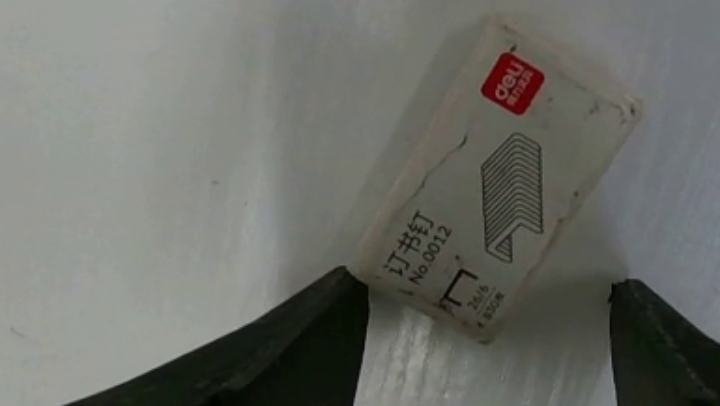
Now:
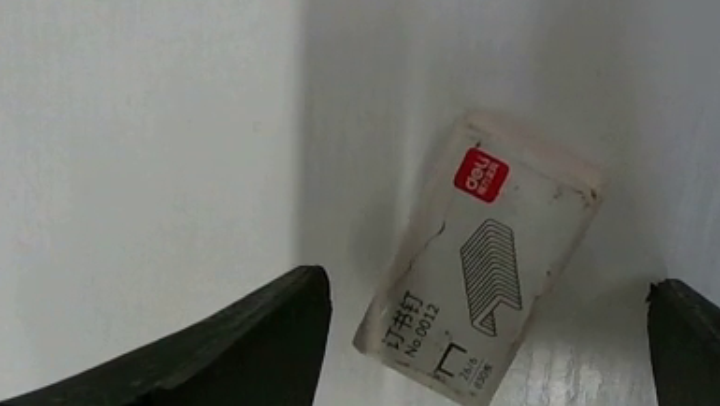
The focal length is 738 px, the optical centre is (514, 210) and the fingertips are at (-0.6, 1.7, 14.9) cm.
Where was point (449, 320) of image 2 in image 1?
[461, 244]
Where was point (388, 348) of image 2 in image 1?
[390, 274]
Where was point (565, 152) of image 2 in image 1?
[596, 66]
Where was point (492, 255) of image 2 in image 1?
[516, 173]
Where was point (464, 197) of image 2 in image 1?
[492, 107]
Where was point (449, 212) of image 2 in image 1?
[473, 124]
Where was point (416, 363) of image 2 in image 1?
[420, 291]
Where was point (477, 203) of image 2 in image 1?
[506, 114]
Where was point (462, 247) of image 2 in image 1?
[484, 164]
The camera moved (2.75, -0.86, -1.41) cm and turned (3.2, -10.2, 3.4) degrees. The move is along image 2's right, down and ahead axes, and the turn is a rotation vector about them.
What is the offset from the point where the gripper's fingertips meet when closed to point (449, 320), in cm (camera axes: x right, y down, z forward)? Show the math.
Match in image 1: (461, 244)
Lens distortion: small
Corrected for the turn = (461, 244) rotated by (-3.2, 10.2, -3.4) degrees = (596, 285)
Parallax in x = 596 - 449 = 147 px
Pixels from centre = 596 - 514 = 82 px
Depth = (focal length * move right - pixels from centre * move ahead) / parallax = (738 * 2.75 - 82 * (-1.41)) / 147 = (2029.5 - (-115.62)) / 147 = 2145.12 / 147 = 14.6 cm
Right of the camera = (x - centre x) * depth / focal length = (449 - 514) * 14.6 / 738 = -1.3 cm
Down from the camera = (y - centre y) * depth / focal length = (320 - 210) * 14.6 / 738 = 2.2 cm
Offset = (right, down, depth) - fingertips = (-1.3, 2.2, 14.6) - (-0.6, 1.7, 14.9) = (-0.7, 0.5, -0.3) cm
Between the fingers? yes
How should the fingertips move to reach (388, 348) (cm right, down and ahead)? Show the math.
Match in image 1: (390, 274)
Lens distortion: small
Corrected for the turn = (390, 274) rotated by (-3.2, 10.2, -3.4) degrees = (527, 318)
Parallax in x = 527 - 388 = 139 px
Pixels from centre = 527 - 514 = 13 px
Depth = (focal length * move right - pixels from centre * move ahead) / parallax = (738 * 2.75 - 13 * (-1.41)) / 139 = (2029.5 - (-18.33)) / 139 = 2047.83 / 139 = 14.7 cm
Right of the camera = (x - centre x) * depth / focal length = (388 - 514) * 14.7 / 738 = -2.5 cm
Down from the camera = (y - centre y) * depth / focal length = (348 - 210) * 14.7 / 738 = 2.7 cm
Offset = (right, down, depth) - fingertips = (-2.5, 2.7, 14.7) - (-0.6, 1.7, 14.9) = (-1.9, 1.0, -0.2) cm
Between the fingers? yes
